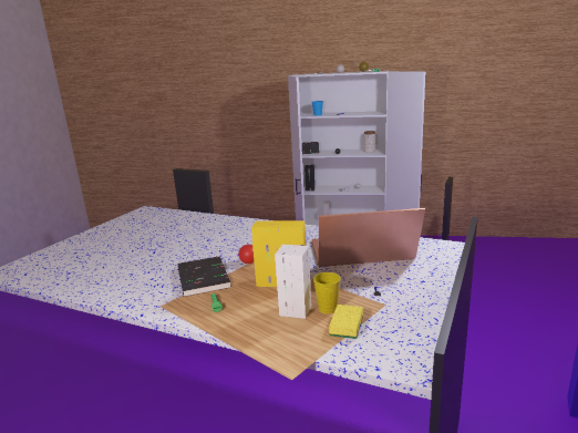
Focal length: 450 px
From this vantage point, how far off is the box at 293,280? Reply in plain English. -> 1.22 m, roughly.
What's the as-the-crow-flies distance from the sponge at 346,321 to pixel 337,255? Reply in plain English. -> Roughly 0.39 m in a straight line.
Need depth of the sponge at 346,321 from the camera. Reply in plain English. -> Roughly 1.17 m.
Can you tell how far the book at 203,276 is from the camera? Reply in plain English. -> 1.50 m, roughly.
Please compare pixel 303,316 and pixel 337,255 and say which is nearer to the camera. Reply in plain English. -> Pixel 303,316, I think.
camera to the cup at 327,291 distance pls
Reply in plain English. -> 1.24 m or so.
